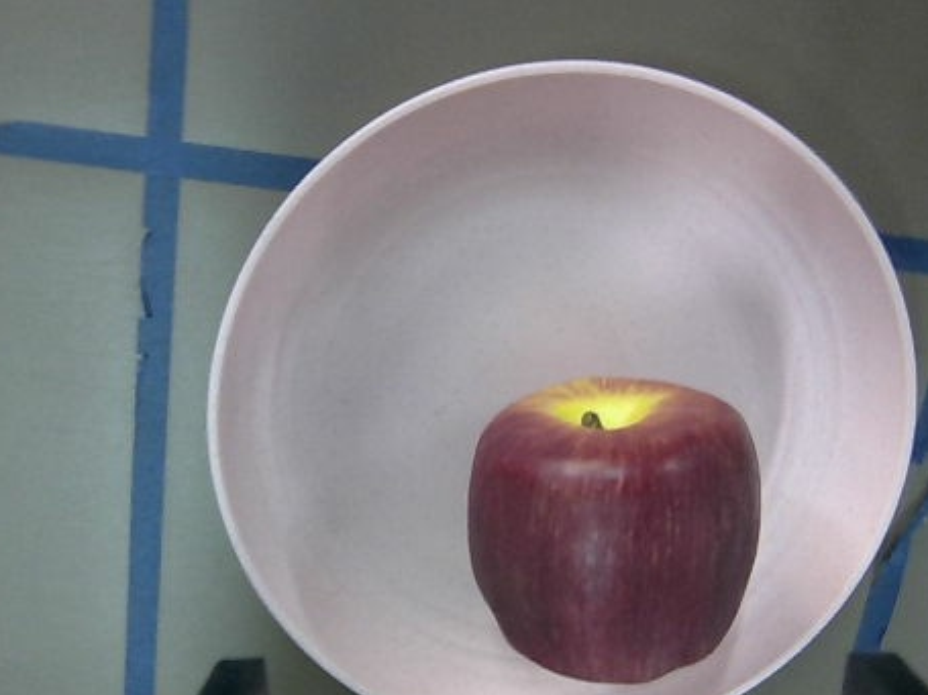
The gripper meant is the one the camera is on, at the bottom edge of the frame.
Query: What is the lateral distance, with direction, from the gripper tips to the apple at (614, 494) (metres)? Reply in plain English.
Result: Lining my fingers up with the apple at (614, 494) takes a sideways move of 0.017 metres right.
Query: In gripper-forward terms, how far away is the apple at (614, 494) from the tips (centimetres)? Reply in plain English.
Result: The forward distance from the fingertips along the gripper's axis to the apple at (614, 494) is 6.5 centimetres.
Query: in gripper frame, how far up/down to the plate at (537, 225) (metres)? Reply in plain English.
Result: The up/down offset of the plate at (537, 225) from the tool axis, in the gripper's frame, is 0.078 metres up.
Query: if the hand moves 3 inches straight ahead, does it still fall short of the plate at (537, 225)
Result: yep
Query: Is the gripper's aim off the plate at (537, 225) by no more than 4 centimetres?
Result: nope
